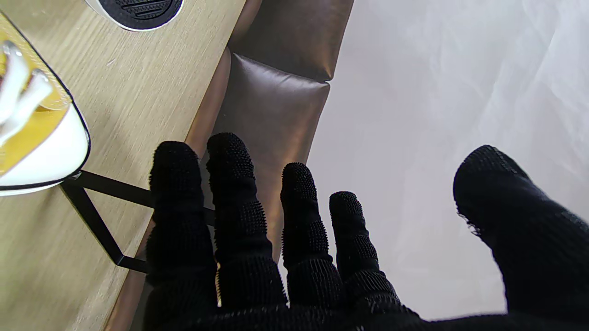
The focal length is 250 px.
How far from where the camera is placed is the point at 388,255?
0.453 m

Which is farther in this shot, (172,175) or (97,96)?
(97,96)

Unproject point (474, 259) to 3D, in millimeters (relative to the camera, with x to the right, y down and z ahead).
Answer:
(320, 178, 461)

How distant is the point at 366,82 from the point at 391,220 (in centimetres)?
27.0

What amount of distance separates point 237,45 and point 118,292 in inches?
18.55

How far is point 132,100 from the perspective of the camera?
0.279m

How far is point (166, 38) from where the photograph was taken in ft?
0.986

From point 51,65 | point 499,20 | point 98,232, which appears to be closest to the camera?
point 51,65

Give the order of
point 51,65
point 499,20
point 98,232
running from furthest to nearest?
1. point 499,20
2. point 98,232
3. point 51,65

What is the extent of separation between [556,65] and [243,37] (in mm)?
671

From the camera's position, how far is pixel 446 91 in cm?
50.1

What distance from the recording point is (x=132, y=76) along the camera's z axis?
10.41 inches

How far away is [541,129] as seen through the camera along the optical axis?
504mm

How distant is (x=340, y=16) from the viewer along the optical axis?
0.510 m

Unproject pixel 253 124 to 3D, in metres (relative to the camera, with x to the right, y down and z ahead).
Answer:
(-0.087, -0.072, 0.466)

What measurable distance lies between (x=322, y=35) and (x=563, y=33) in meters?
0.560

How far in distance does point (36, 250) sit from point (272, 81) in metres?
0.395

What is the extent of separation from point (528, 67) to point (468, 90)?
6.15 inches

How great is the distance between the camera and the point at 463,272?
17.90 inches

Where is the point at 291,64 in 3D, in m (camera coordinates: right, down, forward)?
(-0.018, -0.192, 0.489)

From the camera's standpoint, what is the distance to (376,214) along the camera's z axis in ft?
1.522

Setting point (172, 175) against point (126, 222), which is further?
point (126, 222)
